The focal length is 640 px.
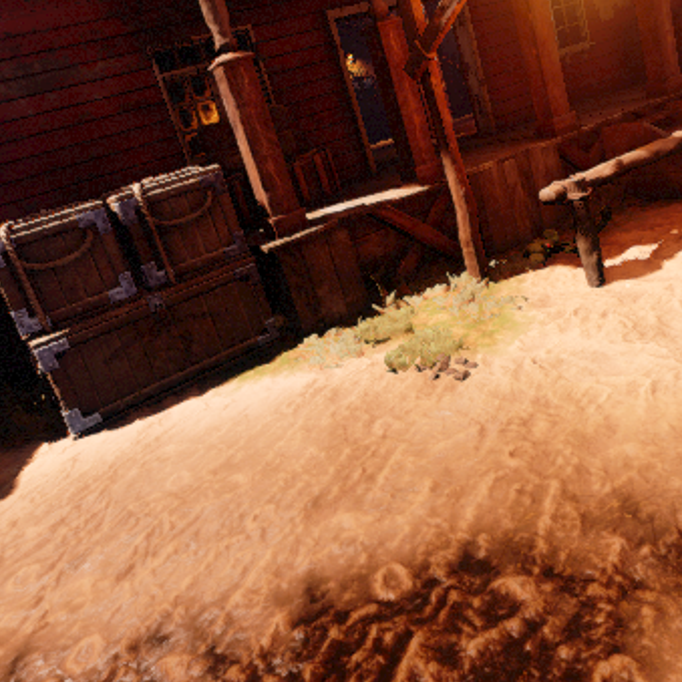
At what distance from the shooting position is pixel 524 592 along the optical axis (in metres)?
2.45

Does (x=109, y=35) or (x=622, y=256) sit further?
(x=109, y=35)

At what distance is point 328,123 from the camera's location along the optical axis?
29.4 ft

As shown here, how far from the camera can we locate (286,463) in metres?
4.03

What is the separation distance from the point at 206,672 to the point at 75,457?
3.05 meters

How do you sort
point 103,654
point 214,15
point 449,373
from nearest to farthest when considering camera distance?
point 103,654 < point 449,373 < point 214,15

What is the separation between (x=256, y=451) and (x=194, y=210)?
8.52 feet

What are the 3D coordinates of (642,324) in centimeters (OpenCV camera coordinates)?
(204, -12, 428)

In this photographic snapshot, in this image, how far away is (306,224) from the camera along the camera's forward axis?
6103 millimetres

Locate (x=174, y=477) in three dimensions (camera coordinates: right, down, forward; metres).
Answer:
(-1.09, 0.88, 4.32)

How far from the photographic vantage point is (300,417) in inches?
181

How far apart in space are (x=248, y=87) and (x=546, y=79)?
3.56 meters

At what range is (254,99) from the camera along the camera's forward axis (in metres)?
5.71

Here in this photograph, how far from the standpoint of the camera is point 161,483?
4312mm

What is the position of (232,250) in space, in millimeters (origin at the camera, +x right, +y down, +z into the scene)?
(-1015, -867, 6048)

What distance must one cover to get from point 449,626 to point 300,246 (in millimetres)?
4197

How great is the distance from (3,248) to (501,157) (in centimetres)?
488

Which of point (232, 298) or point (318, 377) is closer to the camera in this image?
point (318, 377)

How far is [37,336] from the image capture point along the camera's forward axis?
5421 mm

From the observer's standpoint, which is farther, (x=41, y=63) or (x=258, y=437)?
(x=41, y=63)

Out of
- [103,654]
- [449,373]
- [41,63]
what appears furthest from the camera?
[41,63]

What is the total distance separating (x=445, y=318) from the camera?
220 inches

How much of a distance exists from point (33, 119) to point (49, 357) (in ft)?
11.8
